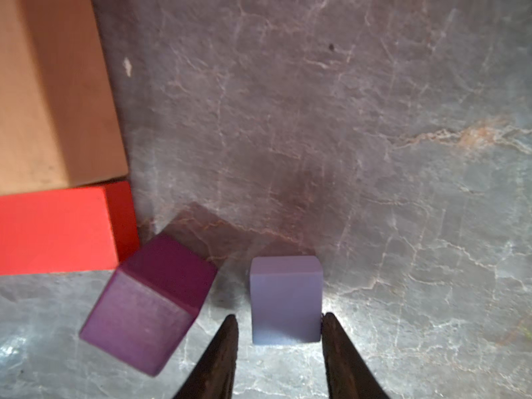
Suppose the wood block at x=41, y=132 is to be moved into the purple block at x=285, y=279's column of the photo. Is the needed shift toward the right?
Yes
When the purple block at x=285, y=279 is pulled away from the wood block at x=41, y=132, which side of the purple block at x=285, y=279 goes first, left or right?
Right
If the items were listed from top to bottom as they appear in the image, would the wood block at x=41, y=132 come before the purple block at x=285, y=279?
Yes
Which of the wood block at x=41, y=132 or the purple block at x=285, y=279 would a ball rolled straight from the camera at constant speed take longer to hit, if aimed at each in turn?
The purple block
